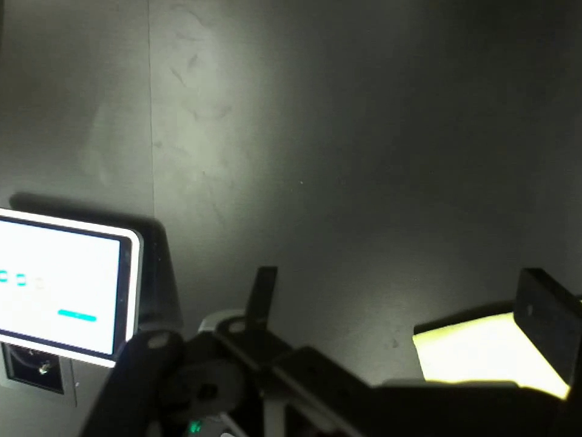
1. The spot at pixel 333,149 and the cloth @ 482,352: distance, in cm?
30 centimeters
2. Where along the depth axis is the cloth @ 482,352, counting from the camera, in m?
0.52 meters
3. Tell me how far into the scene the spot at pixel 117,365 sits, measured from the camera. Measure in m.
0.10 meters
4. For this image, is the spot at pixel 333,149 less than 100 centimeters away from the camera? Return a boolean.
true
